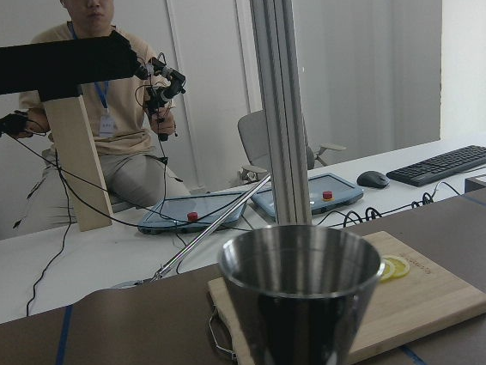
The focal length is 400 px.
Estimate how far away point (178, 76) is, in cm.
124.4
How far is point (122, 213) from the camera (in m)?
1.320
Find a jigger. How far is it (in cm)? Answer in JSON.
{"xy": [289, 326], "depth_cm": 19.7}
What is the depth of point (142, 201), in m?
1.524
